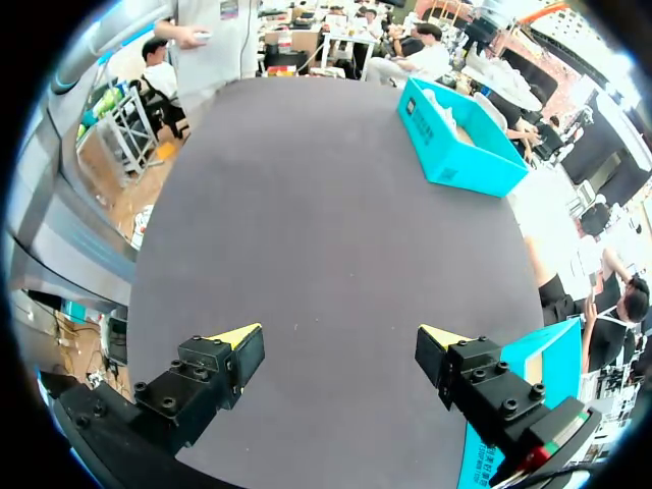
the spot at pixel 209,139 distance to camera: 17 in
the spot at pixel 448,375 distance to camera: 3 in
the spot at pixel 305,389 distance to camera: 10 in
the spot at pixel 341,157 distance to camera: 18 in
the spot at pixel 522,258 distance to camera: 17 in
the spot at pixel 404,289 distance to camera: 14 in
